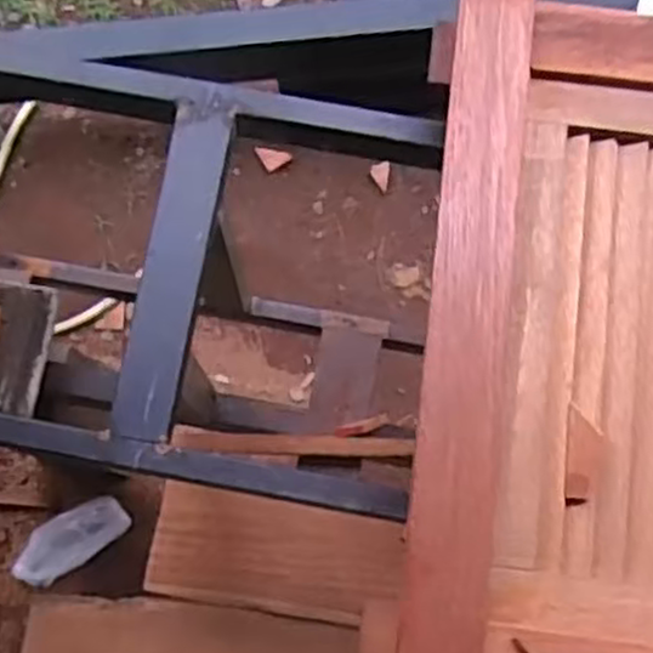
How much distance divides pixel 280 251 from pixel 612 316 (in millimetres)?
1313

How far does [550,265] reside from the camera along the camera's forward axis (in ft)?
2.481

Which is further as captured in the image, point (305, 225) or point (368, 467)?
point (305, 225)

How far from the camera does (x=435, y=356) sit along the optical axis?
0.715m

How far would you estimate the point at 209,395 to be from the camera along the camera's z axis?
4.207 ft

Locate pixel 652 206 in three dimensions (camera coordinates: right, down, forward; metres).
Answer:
(0.276, -0.101, 0.775)

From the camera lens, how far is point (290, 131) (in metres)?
0.904

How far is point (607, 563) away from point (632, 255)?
0.844ft

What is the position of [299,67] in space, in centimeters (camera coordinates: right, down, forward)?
(-5.4, -50.5, 176.9)

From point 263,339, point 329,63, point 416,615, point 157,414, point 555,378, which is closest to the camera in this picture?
point 416,615

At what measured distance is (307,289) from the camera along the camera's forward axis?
6.508 feet

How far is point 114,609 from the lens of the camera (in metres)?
1.153

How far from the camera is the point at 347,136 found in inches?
35.82

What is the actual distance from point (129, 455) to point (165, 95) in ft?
1.166

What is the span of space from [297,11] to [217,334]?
0.683 metres

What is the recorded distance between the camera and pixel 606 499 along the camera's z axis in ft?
2.379

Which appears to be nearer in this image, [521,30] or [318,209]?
[521,30]

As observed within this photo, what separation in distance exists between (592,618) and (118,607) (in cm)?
68.0

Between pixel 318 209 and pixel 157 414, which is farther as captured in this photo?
pixel 318 209

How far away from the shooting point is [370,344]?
1255 millimetres

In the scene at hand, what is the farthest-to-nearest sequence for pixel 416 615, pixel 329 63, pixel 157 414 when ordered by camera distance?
pixel 329 63
pixel 157 414
pixel 416 615

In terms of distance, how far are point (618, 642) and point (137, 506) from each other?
53.51 inches

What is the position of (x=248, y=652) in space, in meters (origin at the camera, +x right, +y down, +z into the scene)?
(-0.104, 0.433, 1.165)
